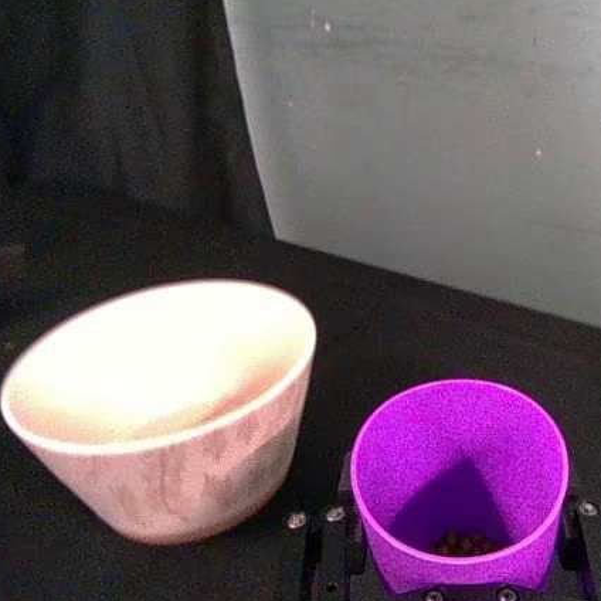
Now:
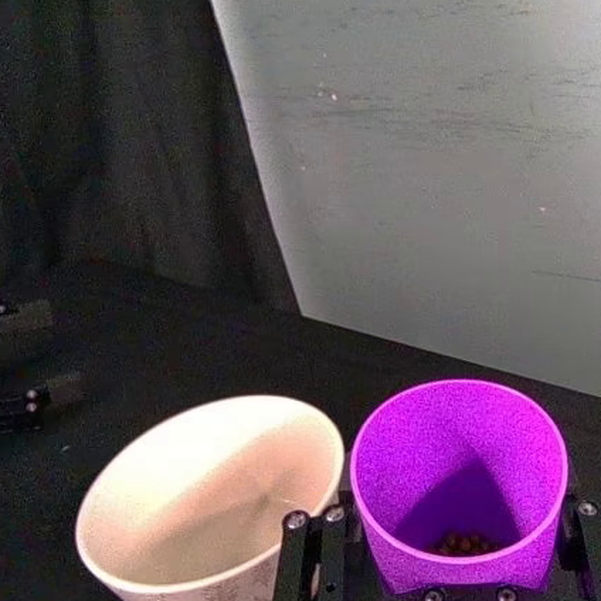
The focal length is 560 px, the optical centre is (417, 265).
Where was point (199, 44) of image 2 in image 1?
out of view
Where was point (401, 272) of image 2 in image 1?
[386, 218]
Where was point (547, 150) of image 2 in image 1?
[548, 89]
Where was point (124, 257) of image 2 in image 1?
[94, 182]
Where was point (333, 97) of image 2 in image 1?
[327, 26]
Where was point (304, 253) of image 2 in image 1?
[286, 195]
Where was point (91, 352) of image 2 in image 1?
[48, 261]
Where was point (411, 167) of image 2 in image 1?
[404, 105]
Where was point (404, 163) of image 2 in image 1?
[397, 100]
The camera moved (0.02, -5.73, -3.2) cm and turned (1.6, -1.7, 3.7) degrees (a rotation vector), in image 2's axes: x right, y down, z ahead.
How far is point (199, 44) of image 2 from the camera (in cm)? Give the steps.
In image 1: out of view, so can't triangulate
Estimated depth ≈ 80.2 cm
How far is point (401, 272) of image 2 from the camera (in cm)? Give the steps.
In image 1: (386, 218)
Lens distortion: small
Corrected for the turn = (386, 218) rotated by (-1.6, 1.7, -3.7) degrees = (400, 235)
Parallax in y = 235 − 272 = -37 px
Pixels from centre = 235 − 265 = -30 px
Depth = (focal length × move down − pixels from centre × move ahead) / parallax = (560 × (-5.73) − (-30) × (-3.2)) / (-37) = (-3208.8 − 96) / (-37) = -3304.8 / (-37) = 89.3 cm
